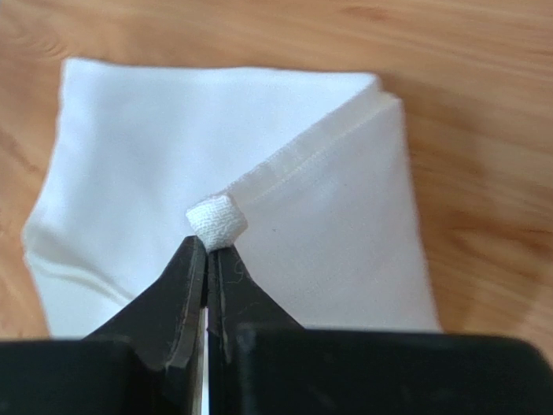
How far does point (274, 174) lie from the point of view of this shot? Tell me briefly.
Somewhere near 0.18 m.
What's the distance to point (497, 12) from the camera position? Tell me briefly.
About 0.23 m from the camera.
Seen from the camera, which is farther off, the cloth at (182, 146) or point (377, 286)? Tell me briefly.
The cloth at (182, 146), it's more distant.
